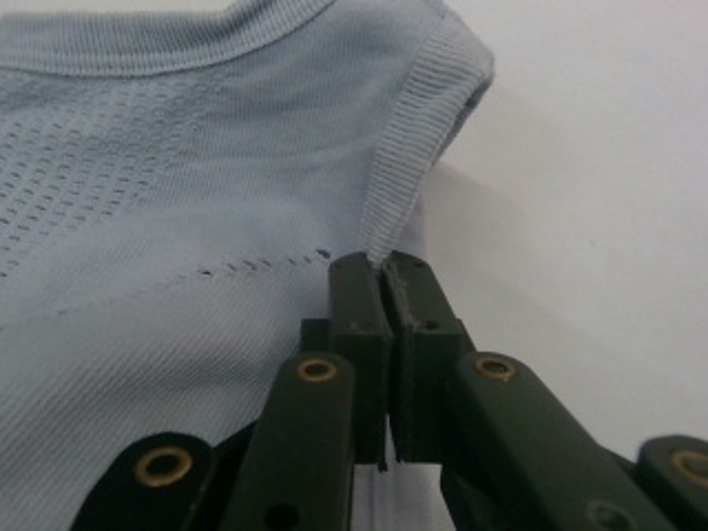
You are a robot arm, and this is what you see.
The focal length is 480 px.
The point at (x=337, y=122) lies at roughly 12.4 centimetres from the camera.
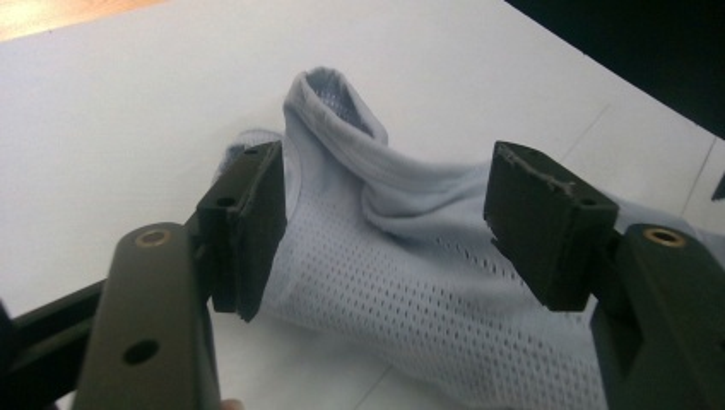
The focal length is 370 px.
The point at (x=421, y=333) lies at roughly 14.4 centimetres from the camera.
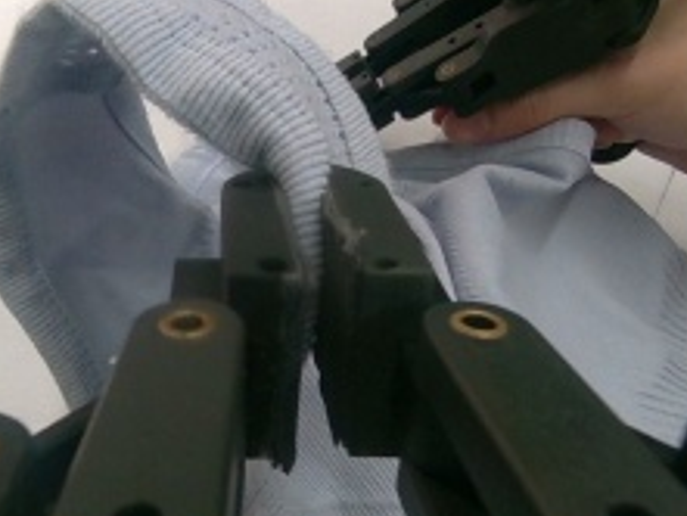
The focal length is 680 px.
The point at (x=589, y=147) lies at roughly 26.5 centimetres from the camera.
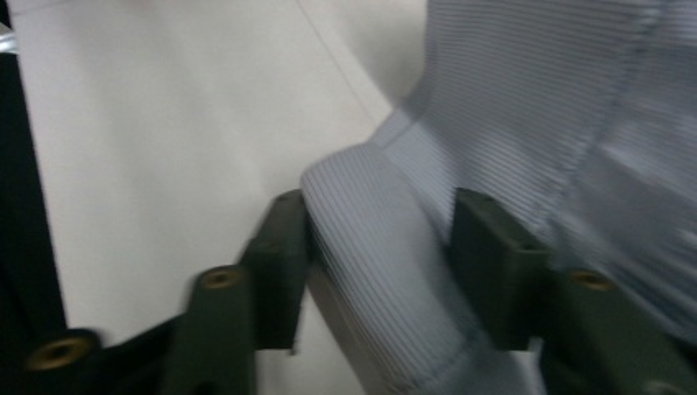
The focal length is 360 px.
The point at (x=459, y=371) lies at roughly 7.7 centimetres from the camera.
